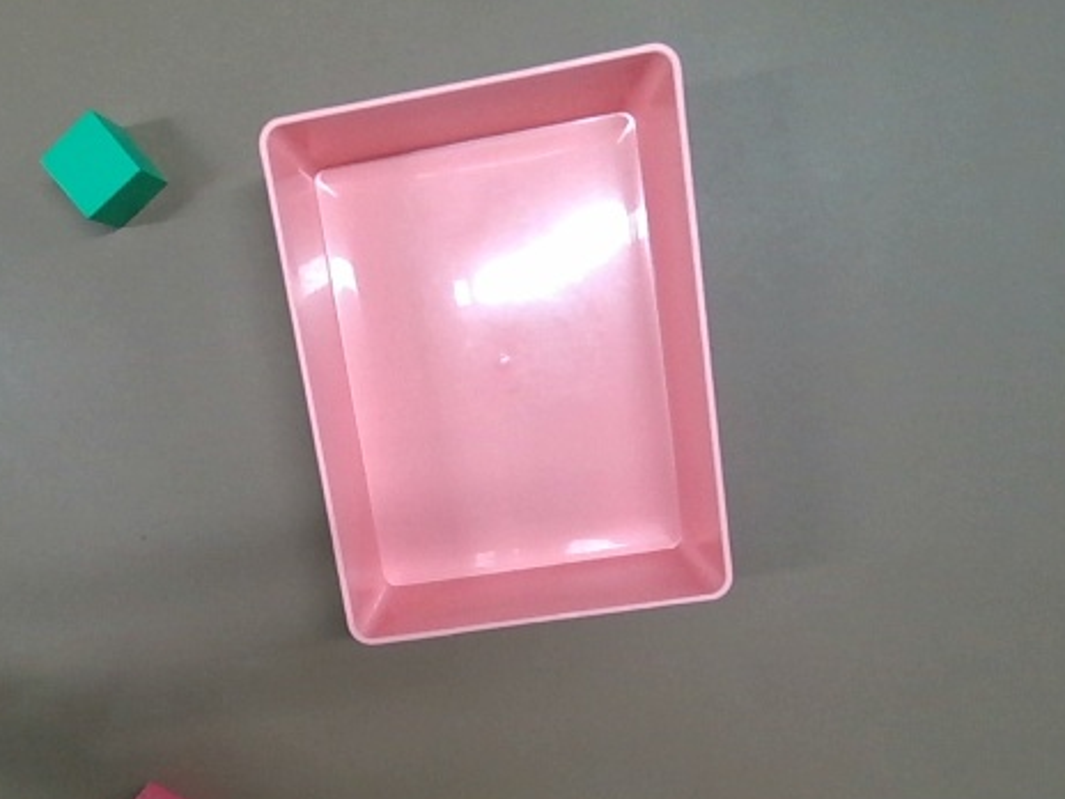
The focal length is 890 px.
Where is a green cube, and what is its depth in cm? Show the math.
Location: (95, 161)
Endpoints: (69, 199), (134, 144)
Size in pixels = √((134 − 69)² + (199 − 144)²) = 85 px
Actual size ≈ 5.5 cm
Distance from the camera = focal length × actual size ÷ size in pixels = 890 × 5.5 ÷ 85 = 57.6 cm
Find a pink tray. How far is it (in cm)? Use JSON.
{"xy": [487, 242], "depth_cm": 60.6}
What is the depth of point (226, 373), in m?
0.641
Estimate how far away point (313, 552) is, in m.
0.664
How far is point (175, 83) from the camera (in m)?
0.602
